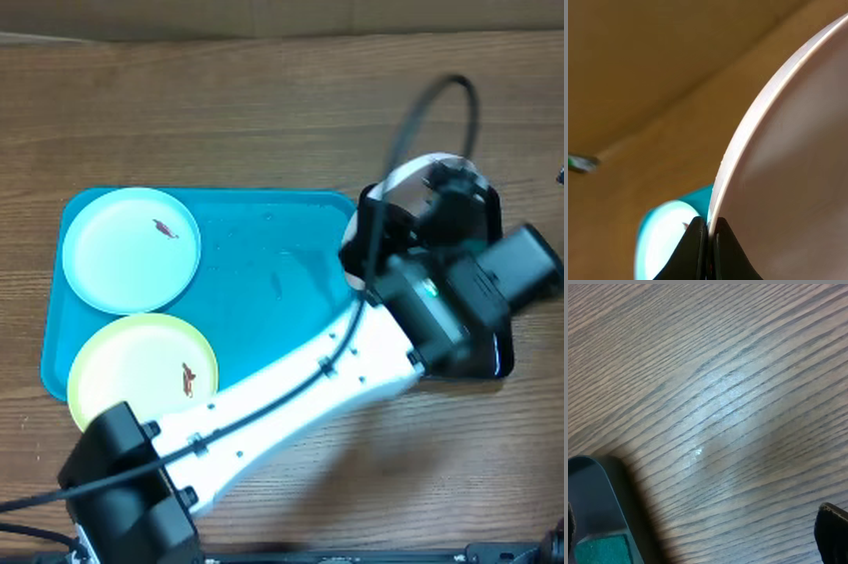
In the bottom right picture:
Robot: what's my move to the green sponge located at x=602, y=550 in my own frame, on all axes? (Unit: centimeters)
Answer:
Left: 8.9cm / down: 14.4cm / forward: 9.9cm
